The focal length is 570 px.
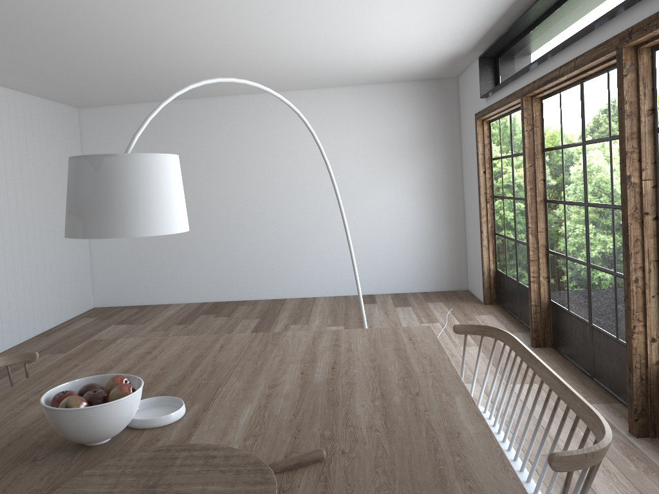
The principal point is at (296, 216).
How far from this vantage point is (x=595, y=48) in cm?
341

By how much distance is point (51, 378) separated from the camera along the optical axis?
2.52 meters

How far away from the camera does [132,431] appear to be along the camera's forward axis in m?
1.89

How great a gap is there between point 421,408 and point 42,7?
139 inches

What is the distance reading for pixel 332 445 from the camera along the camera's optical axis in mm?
1694

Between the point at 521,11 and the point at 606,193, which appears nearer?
the point at 606,193

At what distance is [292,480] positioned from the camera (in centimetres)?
150

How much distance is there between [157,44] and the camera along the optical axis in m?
4.93

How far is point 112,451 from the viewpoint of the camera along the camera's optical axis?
175cm

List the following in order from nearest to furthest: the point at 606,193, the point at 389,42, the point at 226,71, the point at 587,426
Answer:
1. the point at 587,426
2. the point at 606,193
3. the point at 389,42
4. the point at 226,71

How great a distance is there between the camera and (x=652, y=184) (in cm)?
309

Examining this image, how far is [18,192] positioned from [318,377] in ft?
17.6

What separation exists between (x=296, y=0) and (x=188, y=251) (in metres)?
4.69

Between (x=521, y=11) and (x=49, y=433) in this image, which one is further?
(x=521, y=11)

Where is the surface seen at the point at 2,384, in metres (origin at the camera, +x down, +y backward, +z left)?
(1.45, -4.90, 2.53)

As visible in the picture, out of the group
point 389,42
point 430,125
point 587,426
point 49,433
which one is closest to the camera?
point 587,426

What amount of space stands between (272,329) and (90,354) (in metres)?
3.48

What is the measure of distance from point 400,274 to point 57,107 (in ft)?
16.6

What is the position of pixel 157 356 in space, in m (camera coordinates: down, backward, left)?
(0.68, -2.77, 0.67)

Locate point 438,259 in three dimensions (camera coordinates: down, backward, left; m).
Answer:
(0.58, -7.67, -1.92)

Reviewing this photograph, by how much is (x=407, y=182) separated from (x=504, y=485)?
6.41m

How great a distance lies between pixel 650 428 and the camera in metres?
3.17
